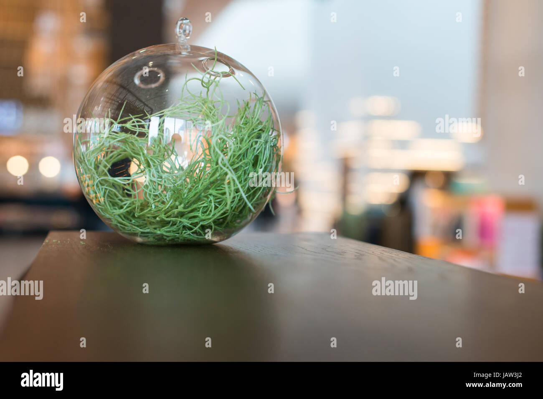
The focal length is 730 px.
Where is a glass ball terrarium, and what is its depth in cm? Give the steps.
Position in the image: (176, 144)
Edge pixels: (124, 234), (226, 56)
Size in pixels = sqrt((226 - 124)^2 + (234 - 56)^2) = 205 px
True size ≈ 10.4 cm
Depth = focal length * true size / size in pixels = 730 * 10.4 / 205 = 37.0 cm
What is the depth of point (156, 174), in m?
0.357
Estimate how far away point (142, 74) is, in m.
0.372
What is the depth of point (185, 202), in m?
0.363
